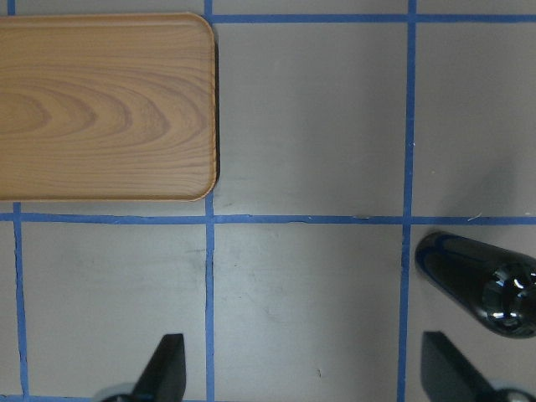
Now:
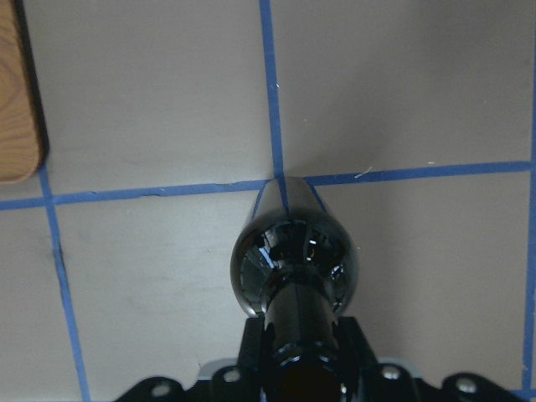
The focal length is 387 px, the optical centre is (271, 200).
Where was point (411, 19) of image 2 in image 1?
[520, 105]
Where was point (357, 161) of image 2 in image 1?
[470, 208]
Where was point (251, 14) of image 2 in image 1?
[399, 89]
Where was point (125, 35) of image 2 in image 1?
[297, 94]
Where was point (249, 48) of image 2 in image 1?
[395, 113]
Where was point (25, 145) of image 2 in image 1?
[201, 172]
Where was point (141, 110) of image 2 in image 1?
[301, 152]
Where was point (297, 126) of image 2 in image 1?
[426, 176]
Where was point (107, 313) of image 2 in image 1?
[244, 320]
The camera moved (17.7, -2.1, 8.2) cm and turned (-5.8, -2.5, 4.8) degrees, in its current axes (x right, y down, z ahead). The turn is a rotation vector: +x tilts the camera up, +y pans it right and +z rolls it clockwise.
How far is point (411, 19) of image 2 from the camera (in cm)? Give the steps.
Match in image 1: (520, 105)
Lens distortion: small
Corrected for the turn = (520, 105) rotated by (5.8, 2.5, -4.8) degrees = (543, 36)
Parallax in x = 543 − 411 = 132 px
Pixels from centre = 543 − 271 = 272 px
Depth = (focal length × move right − pixels from centre × move ahead) ÷ parallax = (387 × 17.7 − 272 × 8.2) ÷ 132 = (6849.9 − 2230.4) ÷ 132 = 4619.5 ÷ 132 = 35.0 cm
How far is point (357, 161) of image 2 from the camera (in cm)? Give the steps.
Match in image 1: (470, 208)
Lens distortion: small
Corrected for the turn = (470, 208) rotated by (5.8, 2.5, -4.8) degrees = (491, 151)
Parallax in x = 491 − 357 = 134 px
Pixels from centre = 491 − 271 = 220 px
Depth = (focal length × move right − pixels from centre × move ahead) ÷ parallax = (387 × 17.7 − 220 × 8.2) ÷ 134 = (6849.9 − 1804) ÷ 134 = 5045.9 ÷ 134 = 37.7 cm
